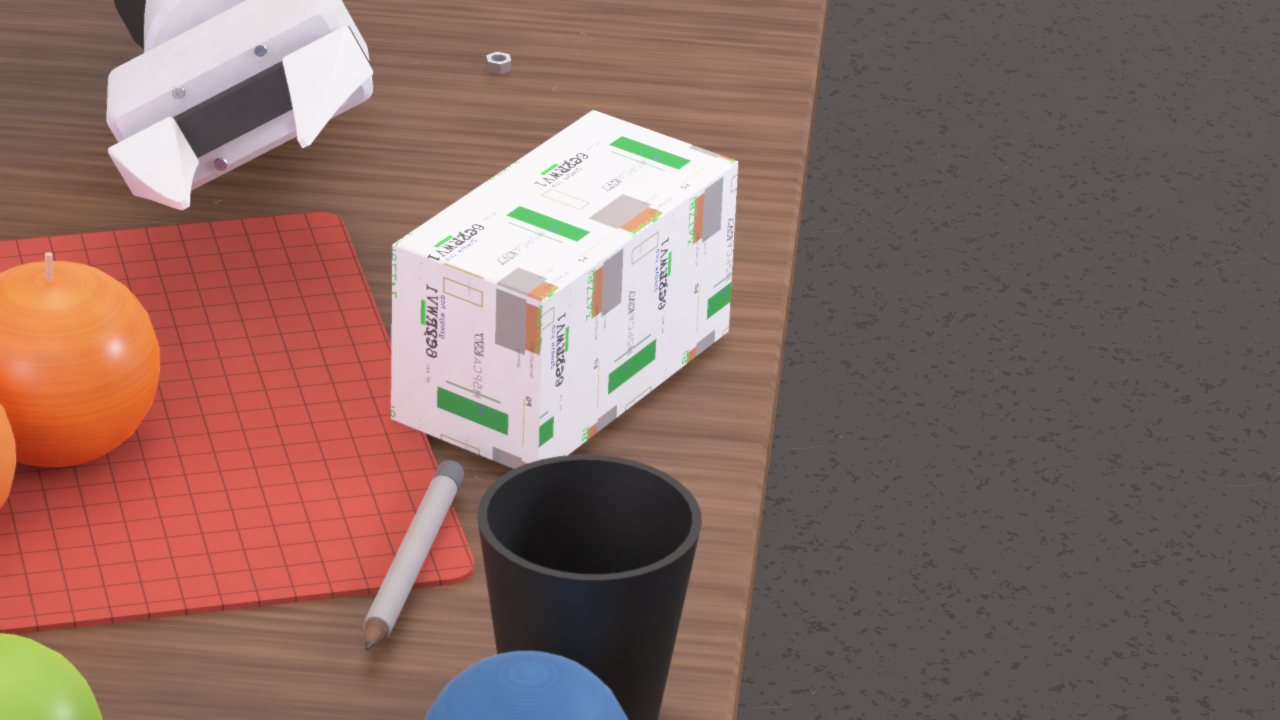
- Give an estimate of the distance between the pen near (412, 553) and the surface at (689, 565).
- about 0.13 meters
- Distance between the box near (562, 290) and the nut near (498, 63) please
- about 0.31 meters
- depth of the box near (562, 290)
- about 1.45 meters
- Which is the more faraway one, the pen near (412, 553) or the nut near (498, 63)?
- the nut
